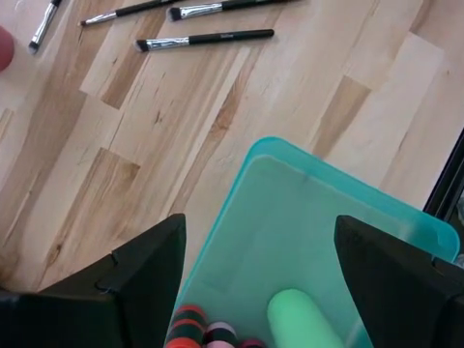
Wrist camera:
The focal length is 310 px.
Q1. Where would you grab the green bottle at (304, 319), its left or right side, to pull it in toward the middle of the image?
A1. left

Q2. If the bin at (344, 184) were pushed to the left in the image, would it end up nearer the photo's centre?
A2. yes

